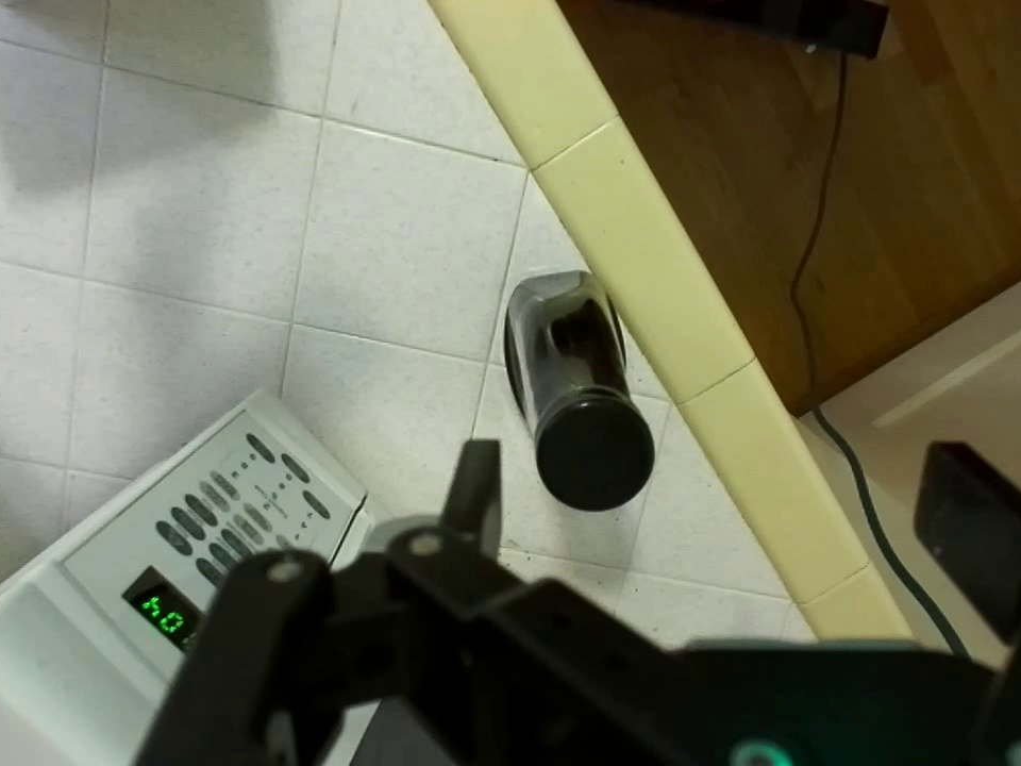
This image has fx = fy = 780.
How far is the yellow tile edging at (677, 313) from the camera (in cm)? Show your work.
Real size ≈ 5.4 cm
Opposite edges: (634, 340), (718, 289)
Apparent size = √((718 − 634)² + (340 − 289)²) = 98 px
Depth = focal length × real size ÷ apparent size = 780 × 5.4 ÷ 98 = 43.0 cm
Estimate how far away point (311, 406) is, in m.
0.437
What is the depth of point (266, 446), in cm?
36.7
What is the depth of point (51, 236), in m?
0.405
